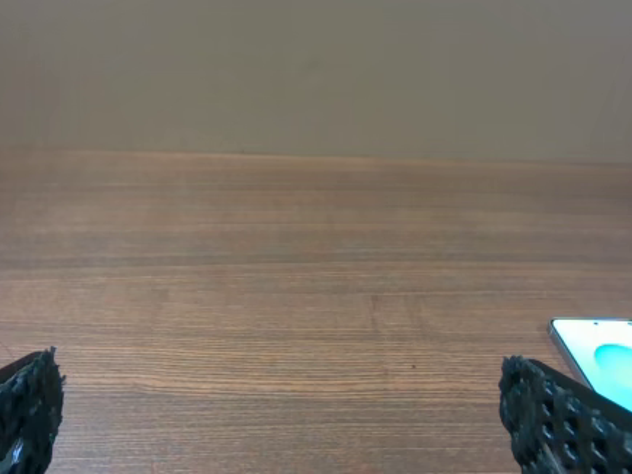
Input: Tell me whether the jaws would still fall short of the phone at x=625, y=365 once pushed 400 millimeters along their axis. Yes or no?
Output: no
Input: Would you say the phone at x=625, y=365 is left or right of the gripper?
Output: right
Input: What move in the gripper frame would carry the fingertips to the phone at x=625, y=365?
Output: right by 228 millimeters / down by 160 millimeters / forward by 170 millimeters
